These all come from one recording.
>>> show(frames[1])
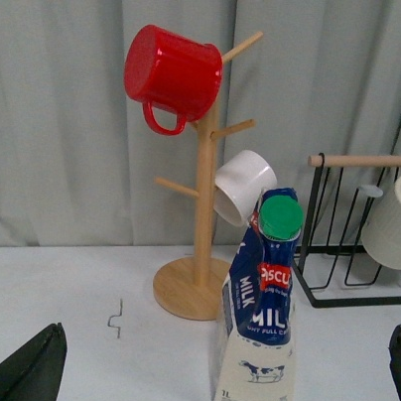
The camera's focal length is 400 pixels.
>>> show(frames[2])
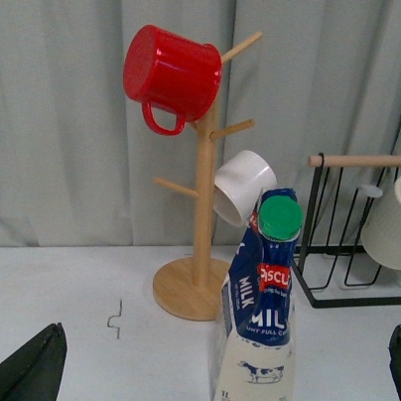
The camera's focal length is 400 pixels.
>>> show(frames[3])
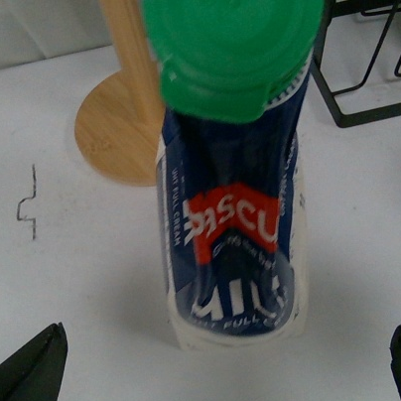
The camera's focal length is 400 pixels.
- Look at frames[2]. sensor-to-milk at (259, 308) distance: 28.9 cm.
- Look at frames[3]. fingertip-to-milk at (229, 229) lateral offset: 0.2 cm right.
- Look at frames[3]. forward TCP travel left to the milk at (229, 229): 0.8 cm.
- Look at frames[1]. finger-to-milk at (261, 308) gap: 19.5 cm.
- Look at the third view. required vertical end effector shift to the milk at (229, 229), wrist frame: 2.5 cm up.
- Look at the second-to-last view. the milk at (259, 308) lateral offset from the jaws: 4.6 cm right.
